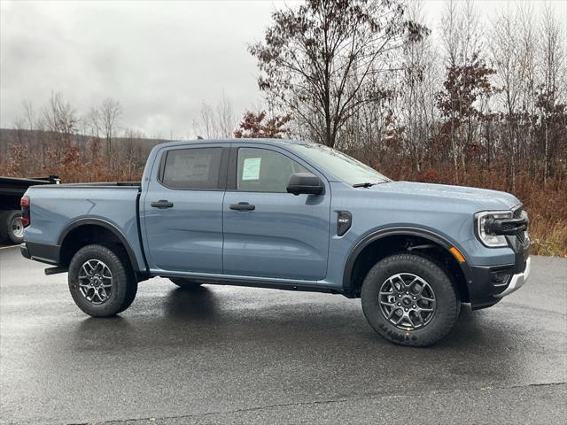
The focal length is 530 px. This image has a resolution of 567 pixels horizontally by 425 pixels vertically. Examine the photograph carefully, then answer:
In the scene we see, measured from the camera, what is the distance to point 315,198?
193 inches

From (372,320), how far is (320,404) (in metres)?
1.41

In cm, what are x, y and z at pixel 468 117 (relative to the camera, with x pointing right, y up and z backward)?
(754, 389, -2180)

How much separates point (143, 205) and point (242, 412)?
2834 mm

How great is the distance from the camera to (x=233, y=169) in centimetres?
537

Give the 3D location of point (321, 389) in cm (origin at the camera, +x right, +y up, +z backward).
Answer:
(27, -125, -377)

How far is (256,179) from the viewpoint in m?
5.26

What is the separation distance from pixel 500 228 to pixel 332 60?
1831 cm

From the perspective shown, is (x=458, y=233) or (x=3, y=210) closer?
(x=458, y=233)

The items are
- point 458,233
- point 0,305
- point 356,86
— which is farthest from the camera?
point 356,86

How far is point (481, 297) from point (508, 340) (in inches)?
27.4

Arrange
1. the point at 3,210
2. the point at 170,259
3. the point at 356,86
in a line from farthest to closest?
the point at 356,86 > the point at 3,210 > the point at 170,259

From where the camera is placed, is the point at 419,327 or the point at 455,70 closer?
the point at 419,327

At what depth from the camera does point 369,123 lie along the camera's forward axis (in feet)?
72.1

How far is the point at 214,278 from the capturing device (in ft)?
17.6

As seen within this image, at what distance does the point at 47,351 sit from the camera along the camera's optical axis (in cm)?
482

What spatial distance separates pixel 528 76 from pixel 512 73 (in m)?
0.60

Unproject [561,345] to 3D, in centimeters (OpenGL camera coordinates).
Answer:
(241, -116, -464)

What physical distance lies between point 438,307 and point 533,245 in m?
6.81

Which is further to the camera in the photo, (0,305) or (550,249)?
(550,249)

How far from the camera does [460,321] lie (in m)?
5.51

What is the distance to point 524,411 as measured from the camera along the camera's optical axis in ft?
11.0

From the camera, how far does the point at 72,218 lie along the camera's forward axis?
595cm
